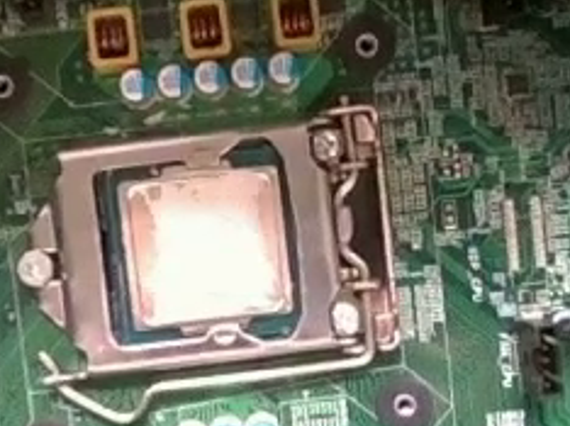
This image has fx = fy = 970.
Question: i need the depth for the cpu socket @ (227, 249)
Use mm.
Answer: 195 millimetres

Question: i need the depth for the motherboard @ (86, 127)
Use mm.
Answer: 196 millimetres

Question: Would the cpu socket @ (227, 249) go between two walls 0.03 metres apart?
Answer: No

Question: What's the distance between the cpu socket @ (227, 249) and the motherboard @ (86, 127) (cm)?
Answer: 4 centimetres

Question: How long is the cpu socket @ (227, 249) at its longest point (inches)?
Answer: 3 inches

